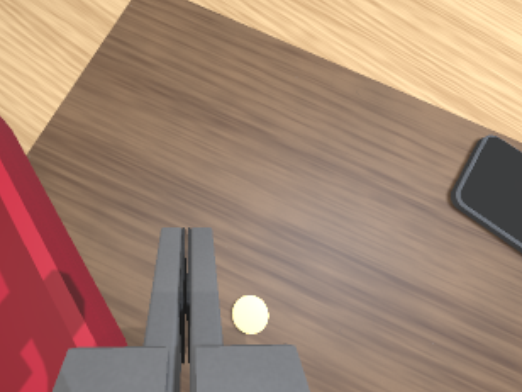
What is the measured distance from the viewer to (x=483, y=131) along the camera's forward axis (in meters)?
0.318

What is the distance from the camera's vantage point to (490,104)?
1.084ft

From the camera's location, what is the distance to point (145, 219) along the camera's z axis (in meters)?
0.217

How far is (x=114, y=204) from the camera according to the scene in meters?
0.213

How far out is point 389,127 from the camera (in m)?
0.294

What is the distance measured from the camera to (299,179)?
0.849ft

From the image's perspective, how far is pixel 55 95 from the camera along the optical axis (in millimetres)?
221

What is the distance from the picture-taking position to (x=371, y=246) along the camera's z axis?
260 mm
